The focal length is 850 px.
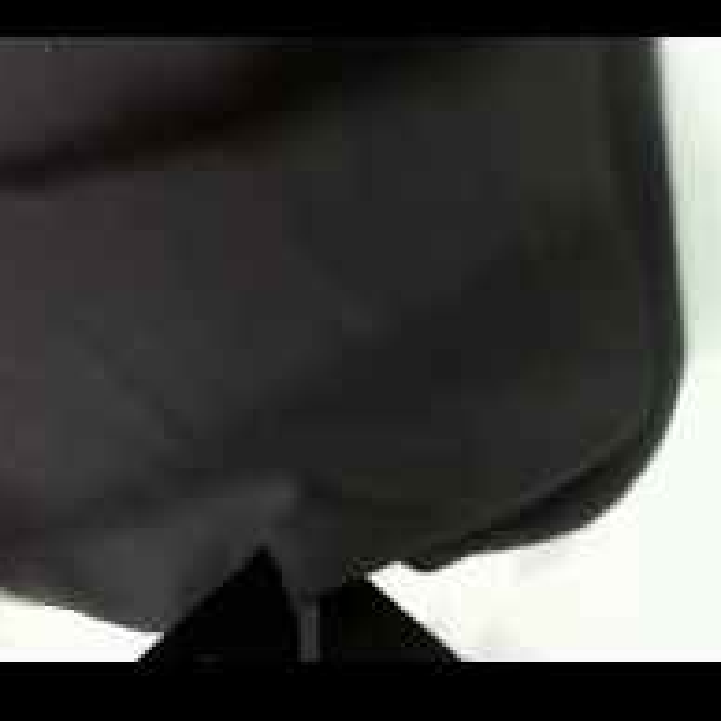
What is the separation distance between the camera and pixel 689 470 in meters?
0.194

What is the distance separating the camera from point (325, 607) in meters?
0.153

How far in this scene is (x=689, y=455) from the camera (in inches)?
7.57

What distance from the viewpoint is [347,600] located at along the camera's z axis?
0.509ft
